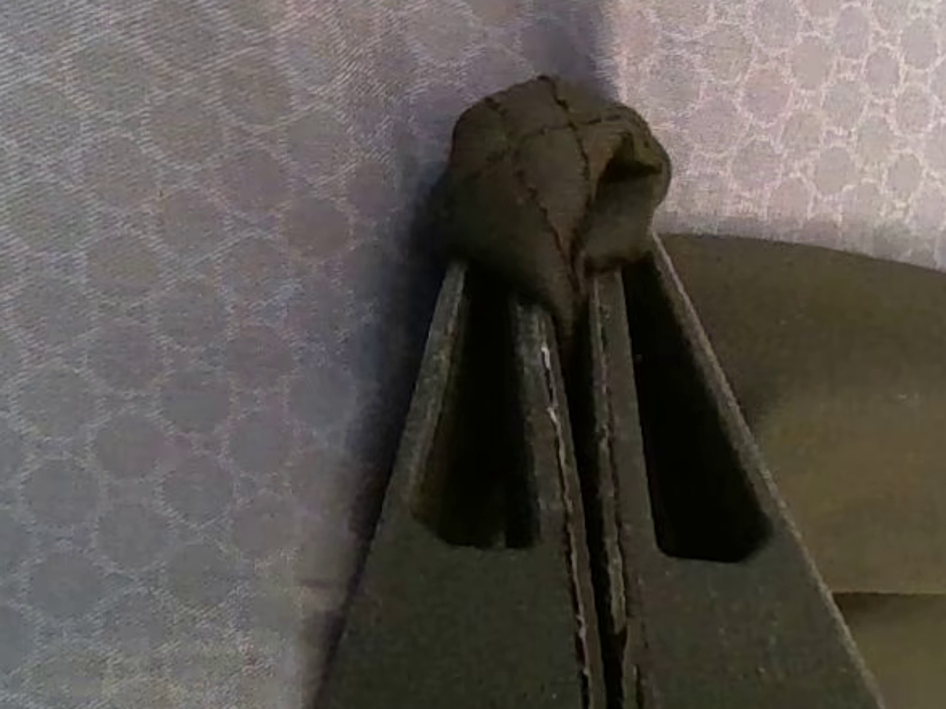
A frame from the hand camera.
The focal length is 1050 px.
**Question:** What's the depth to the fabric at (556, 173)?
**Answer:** 10.6 centimeters

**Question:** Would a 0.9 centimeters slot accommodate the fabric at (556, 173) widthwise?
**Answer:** No

